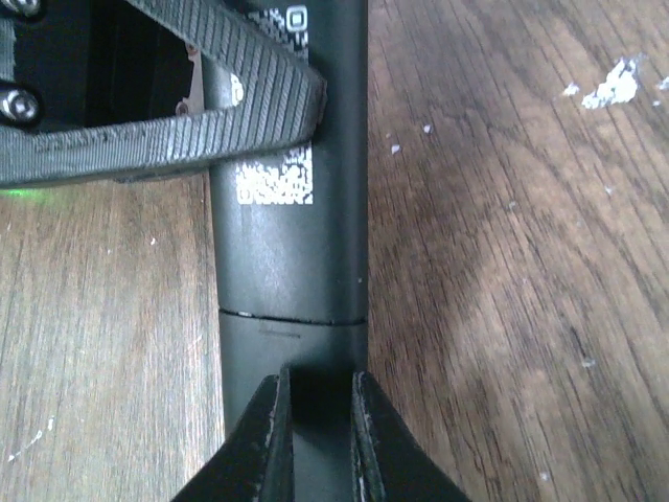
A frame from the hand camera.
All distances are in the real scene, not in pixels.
* **the point at (572, 41) → the point at (546, 457) length:** 4.6 inches.
* **the point at (572, 41) distance from viewpoint:** 4.7 inches.
* **the point at (624, 337) to the point at (96, 110) straight line:** 5.5 inches.
* **farther object (the point at (450, 282) | the point at (170, 304)):** The point at (170, 304).
* **the point at (96, 110) depth value:** 4.0 inches.
* **depth at the point at (624, 337):** 3.8 inches.
